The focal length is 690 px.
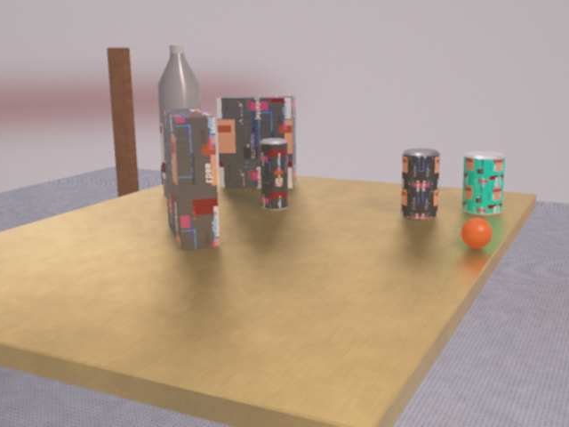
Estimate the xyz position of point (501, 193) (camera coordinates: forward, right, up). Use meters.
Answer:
(1.251, 0.399, 0.037)

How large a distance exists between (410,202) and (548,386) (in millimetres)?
1598

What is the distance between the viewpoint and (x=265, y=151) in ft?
4.227

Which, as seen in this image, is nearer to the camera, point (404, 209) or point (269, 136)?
point (404, 209)

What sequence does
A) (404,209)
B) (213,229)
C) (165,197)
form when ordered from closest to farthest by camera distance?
1. (213,229)
2. (404,209)
3. (165,197)

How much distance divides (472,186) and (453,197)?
16.7 centimetres

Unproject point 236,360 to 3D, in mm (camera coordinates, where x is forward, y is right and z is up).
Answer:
(688, -48, -147)

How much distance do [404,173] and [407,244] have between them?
18.7cm

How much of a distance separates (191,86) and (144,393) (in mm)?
851

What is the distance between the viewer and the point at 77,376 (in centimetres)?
70.0

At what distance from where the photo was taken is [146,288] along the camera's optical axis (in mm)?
901

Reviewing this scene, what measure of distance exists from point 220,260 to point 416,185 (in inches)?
15.70

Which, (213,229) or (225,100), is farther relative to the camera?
(225,100)

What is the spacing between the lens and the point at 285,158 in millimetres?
1300

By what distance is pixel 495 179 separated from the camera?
1232mm

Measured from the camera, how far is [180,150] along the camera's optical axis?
103.2cm

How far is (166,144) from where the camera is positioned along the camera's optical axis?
3.759 ft

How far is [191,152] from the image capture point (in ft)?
3.403

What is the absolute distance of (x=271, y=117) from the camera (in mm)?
1489

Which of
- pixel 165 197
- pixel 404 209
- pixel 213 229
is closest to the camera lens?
pixel 213 229

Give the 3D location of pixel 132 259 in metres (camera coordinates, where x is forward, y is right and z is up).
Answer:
(1.028, -0.227, -0.068)

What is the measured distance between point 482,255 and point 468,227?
0.049 meters
